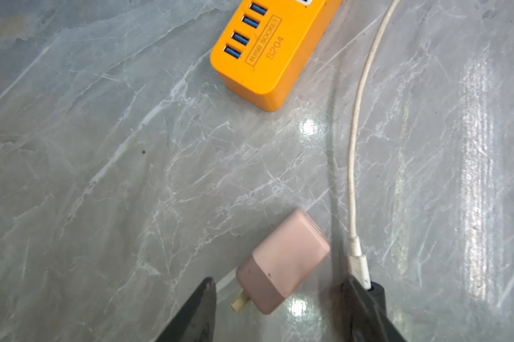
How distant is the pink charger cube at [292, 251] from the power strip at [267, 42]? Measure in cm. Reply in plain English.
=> Just about 11.2 centimeters.
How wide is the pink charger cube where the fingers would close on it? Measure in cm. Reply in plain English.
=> roughly 2.6 centimeters
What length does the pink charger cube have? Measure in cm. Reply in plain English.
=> Looks like 4.8 centimeters.
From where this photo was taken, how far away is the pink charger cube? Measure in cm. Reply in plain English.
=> Around 11.4 centimeters.
